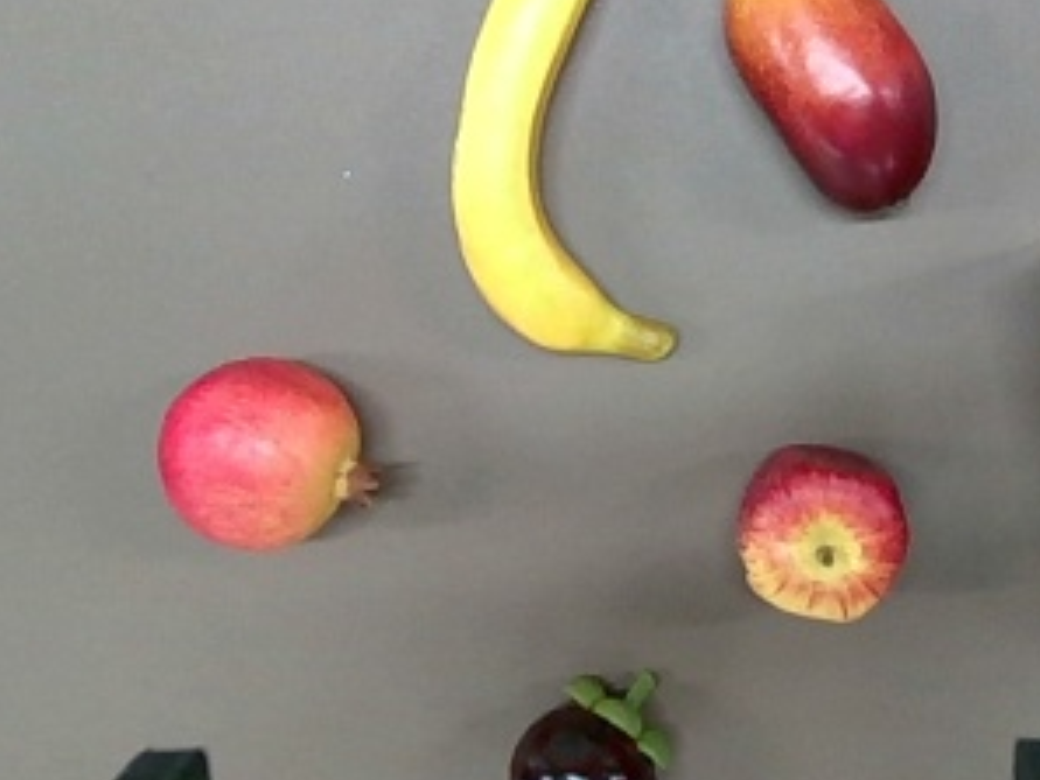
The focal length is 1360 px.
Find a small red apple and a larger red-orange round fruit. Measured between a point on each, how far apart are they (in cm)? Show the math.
Small red apple: at (821, 529), depth ≈ 52.5 cm
Larger red-orange round fruit: at (260, 452), depth ≈ 52.7 cm
Offset in the image plane ≈ 21.9 cm
Depth offset = 52.7 - 52.5 = 0.2 cm
Distance = √(offset in the image plane² + depth offset²) = √(21.9² + 0.2²) = 21.9 cm
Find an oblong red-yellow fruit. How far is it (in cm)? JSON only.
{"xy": [835, 61], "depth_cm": 51.2}
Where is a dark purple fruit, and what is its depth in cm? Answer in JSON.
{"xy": [586, 767], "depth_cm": 55.0}
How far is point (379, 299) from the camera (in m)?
0.58
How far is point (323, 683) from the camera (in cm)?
60.2
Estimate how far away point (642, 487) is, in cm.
58.9
